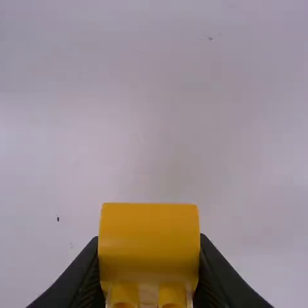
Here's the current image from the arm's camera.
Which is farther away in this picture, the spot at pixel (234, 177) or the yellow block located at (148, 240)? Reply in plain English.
Of the pair the spot at pixel (234, 177) and the yellow block located at (148, 240), the one farther out is the spot at pixel (234, 177).
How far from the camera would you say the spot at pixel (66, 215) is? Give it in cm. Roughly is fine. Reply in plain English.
Relative to the camera, the spot at pixel (66, 215) sits at a depth of 19 cm.
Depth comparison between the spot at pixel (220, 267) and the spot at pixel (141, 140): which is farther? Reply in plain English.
Of the spot at pixel (220, 267) and the spot at pixel (141, 140), the more distant from the viewpoint is the spot at pixel (141, 140).
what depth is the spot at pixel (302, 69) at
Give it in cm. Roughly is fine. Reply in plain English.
The distance from the camera to the spot at pixel (302, 69) comes out to 18 cm.
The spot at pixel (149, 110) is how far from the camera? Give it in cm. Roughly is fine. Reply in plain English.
The z-distance from the camera to the spot at pixel (149, 110) is 18 cm.
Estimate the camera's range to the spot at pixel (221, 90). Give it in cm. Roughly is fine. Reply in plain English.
The distance from the camera to the spot at pixel (221, 90) is 18 cm.
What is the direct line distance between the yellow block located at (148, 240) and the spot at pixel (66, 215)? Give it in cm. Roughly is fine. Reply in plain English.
The spot at pixel (66, 215) lies at a distance from the yellow block located at (148, 240) of about 13 cm.
